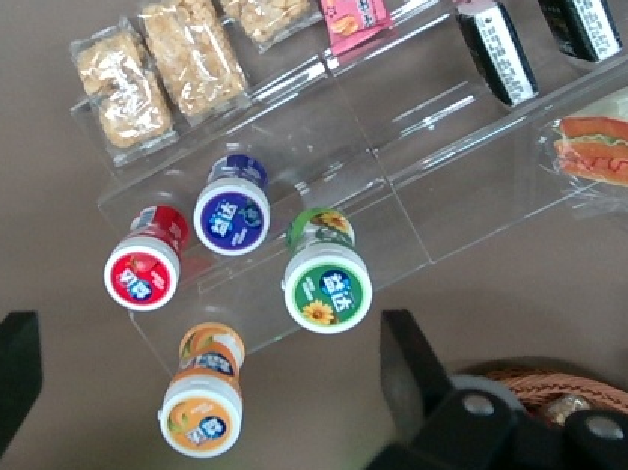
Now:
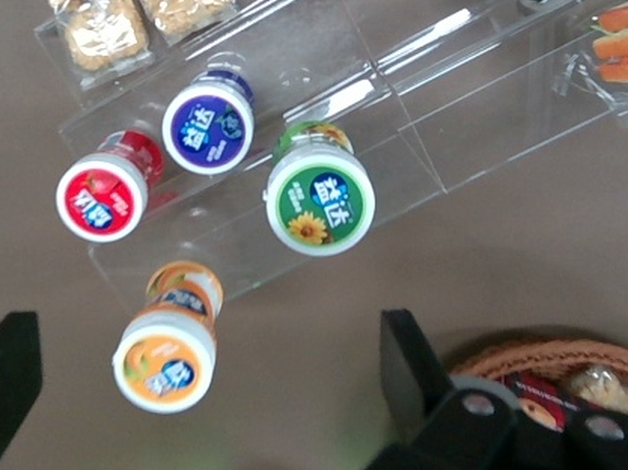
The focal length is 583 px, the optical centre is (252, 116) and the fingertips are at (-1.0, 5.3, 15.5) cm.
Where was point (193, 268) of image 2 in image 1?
[220, 330]
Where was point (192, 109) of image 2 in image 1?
[218, 203]
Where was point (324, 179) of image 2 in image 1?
[331, 274]
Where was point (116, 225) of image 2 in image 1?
[155, 297]
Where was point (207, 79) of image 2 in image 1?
[228, 170]
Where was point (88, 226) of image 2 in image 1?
[131, 298]
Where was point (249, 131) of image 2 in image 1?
[266, 220]
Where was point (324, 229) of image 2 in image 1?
[331, 313]
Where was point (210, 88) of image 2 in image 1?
[233, 186]
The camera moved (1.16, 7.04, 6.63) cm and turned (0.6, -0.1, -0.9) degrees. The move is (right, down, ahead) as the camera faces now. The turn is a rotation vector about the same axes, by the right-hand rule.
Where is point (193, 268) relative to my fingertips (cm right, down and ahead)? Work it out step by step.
In image 1: (220, 330)
Lens distortion: small
With the camera's turn undone = (220, 330) rotated by (-0.6, 0.1, 0.9) degrees = (217, 336)
Disparity in y = 336 - 268 = 68 px
Pixels from centre = 336 - 116 = 220 px
Depth = (focal length * move down - pixels from centre * move ahead) / disparity = (583 * 7.04 - 220 * 6.63) / 68 = (4104.32 - 1458.6) / 68 = 2645.72 / 68 = 38.9 cm
Right of the camera = (x - centre x) * depth / focal length = (193 - 252) * 38.9 / 583 = -3.9 cm
Down from the camera = (y - centre y) * depth / focal length = (268 - 116) * 38.9 / 583 = 10.1 cm
Offset = (right, down, depth) - fingertips = (-3.9, 10.1, 38.9) - (-1.0, 5.3, 15.5) = (-2.9, 4.8, 23.4) cm
Would the fingertips close on that exact spot? no
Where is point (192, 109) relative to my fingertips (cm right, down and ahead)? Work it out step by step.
In image 1: (218, 203)
Lens distortion: small
With the camera's turn undone = (218, 203) rotated by (-0.6, 0.1, 0.9) degrees = (218, 209)
Disparity in y = 209 - 109 = 100 px
Pixels from centre = 209 - 116 = 93 px
Depth = (focal length * move down - pixels from centre * move ahead) / disparity = (583 * 7.04 - 93 * 6.63) / 100 = (4104.32 - 616.59) / 100 = 3487.73 / 100 = 34.9 cm
Right of the camera = (x - centre x) * depth / focal length = (192 - 252) * 34.9 / 583 = -3.6 cm
Down from the camera = (y - centre y) * depth / focal length = (109 - 116) * 34.9 / 583 = -0.4 cm
Offset = (right, down, depth) - fingertips = (-3.6, -0.4, 34.9) - (-1.0, 5.3, 15.5) = (-2.6, -5.7, 19.4) cm
Would the fingertips close on that exact spot? no
